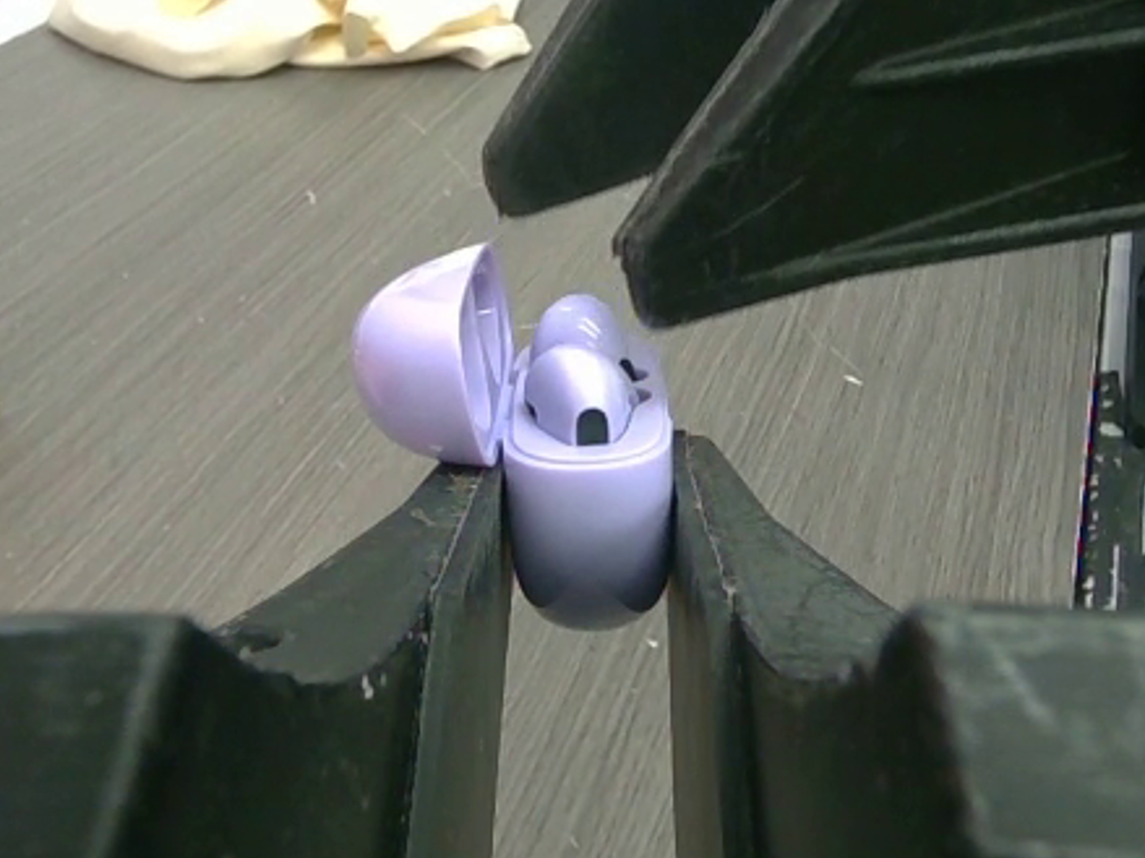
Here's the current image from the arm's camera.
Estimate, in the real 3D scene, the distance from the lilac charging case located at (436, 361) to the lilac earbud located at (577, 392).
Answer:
16mm
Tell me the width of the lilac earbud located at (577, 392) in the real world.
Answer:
13mm
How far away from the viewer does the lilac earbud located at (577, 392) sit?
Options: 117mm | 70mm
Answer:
117mm
